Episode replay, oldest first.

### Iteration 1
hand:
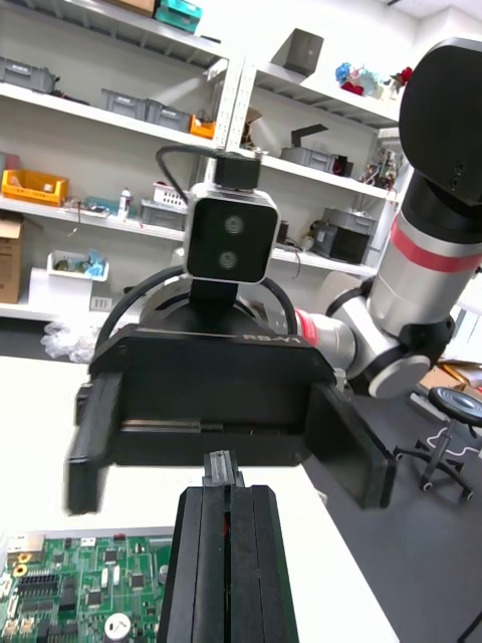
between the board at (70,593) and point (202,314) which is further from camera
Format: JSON {"estimate": "board at (70,593)"}

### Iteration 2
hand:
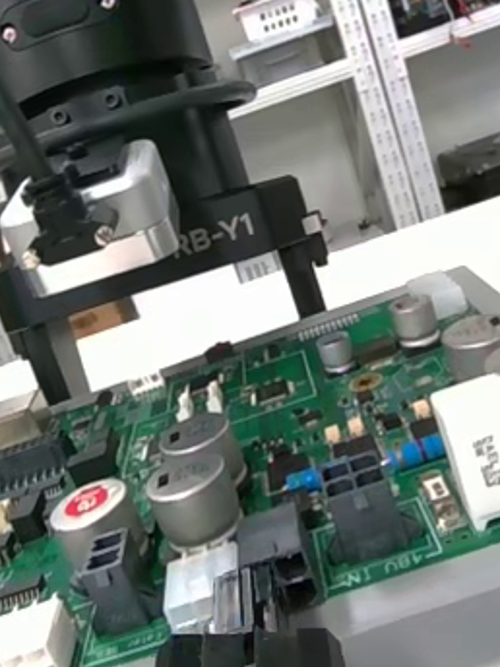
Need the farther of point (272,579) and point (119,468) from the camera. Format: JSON {"estimate": "point (119,468)"}
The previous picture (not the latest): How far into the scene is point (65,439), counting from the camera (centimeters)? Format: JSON {"estimate_cm": 68.5}
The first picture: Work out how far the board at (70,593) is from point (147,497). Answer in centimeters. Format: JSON {"estimate_cm": 30.2}
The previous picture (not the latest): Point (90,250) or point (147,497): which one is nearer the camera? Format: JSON {"estimate": "point (147,497)"}
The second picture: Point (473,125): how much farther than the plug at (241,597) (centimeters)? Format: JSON {"estimate_cm": 266.8}
